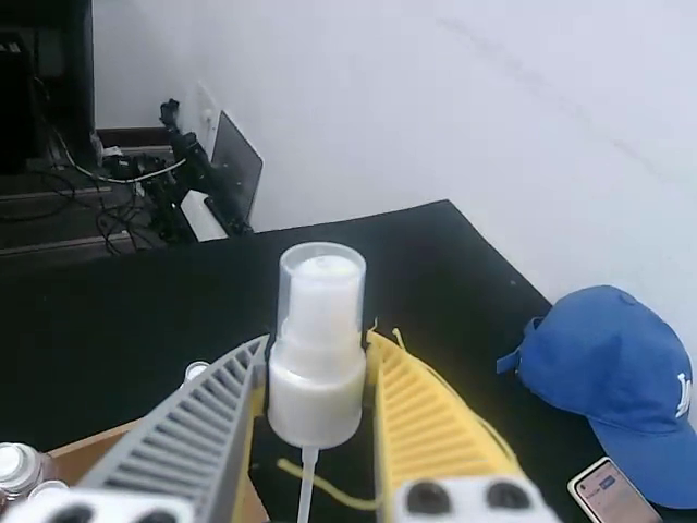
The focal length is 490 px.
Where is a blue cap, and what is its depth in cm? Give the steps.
Position in the image: (610, 372)
Edges: (596, 435), (678, 337)
Size in pixels = √((678 - 596)² + (435 - 337)²) = 128 px
True size ≈ 13.7 cm
Depth = focal length · true size / size in pixels = 490 · 13.7 / 128 = 52.4 cm
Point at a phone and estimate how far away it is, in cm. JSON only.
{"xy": [610, 491], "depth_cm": 50.0}
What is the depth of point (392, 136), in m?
0.950
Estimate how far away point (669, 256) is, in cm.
58.3
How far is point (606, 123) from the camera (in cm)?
61.6
